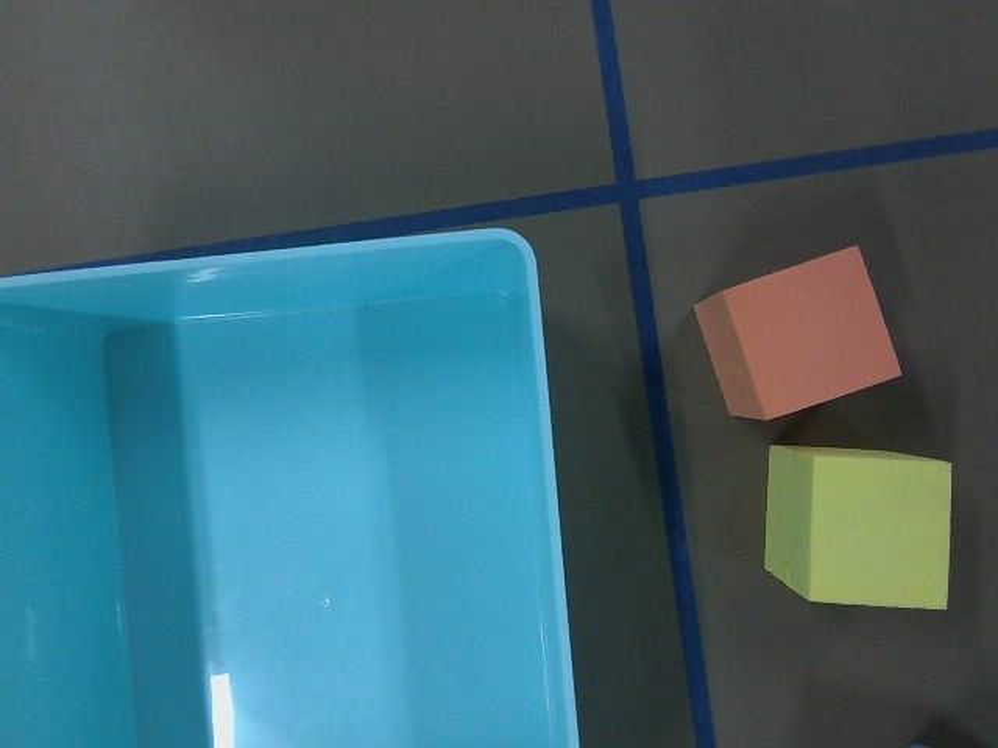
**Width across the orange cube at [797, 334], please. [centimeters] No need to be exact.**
Somewhere near 8 cm.

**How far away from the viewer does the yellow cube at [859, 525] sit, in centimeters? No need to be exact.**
32 cm from the camera.

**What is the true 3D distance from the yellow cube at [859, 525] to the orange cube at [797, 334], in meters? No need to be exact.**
About 0.09 m.

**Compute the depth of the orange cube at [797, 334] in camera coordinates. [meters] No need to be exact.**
The camera is 0.32 m from the orange cube at [797, 334].

